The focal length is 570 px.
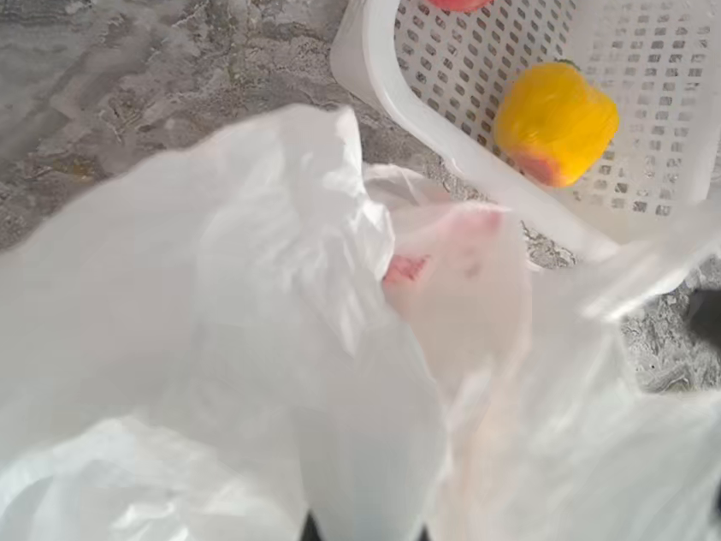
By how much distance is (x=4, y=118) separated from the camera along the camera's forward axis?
235 mm

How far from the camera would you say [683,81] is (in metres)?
0.390

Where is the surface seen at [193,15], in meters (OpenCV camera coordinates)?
(-0.083, -0.118, 0.267)

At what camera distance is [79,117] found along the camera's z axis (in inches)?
9.82

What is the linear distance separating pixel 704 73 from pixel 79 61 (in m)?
0.394

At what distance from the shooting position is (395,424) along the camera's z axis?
14.5cm

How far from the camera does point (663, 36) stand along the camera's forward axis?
1.320 feet

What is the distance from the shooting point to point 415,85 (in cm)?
34.3

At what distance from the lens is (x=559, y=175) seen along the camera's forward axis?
354 mm

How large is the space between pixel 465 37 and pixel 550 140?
86 mm

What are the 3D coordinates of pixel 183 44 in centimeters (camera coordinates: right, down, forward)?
(-8.7, -10.4, 26.8)

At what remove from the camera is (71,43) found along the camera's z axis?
242 millimetres

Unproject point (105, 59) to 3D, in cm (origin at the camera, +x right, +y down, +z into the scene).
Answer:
(-11.6, -9.1, 25.1)

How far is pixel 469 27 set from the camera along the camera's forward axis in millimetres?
362

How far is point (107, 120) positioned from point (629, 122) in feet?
1.157
